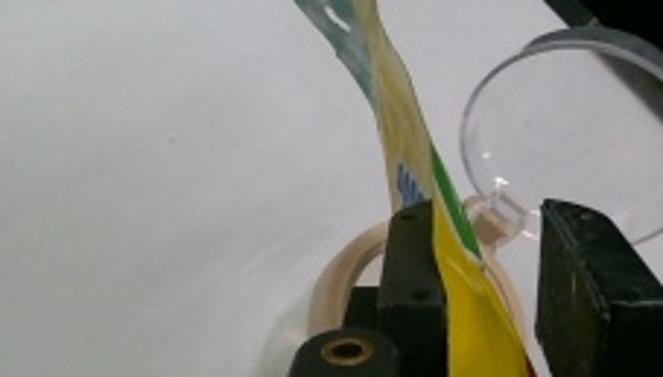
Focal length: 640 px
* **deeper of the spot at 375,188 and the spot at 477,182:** spot at 375,188
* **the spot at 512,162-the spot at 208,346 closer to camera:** spot at 512,162
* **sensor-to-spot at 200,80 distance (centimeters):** 33.9
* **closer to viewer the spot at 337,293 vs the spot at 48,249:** spot at 337,293
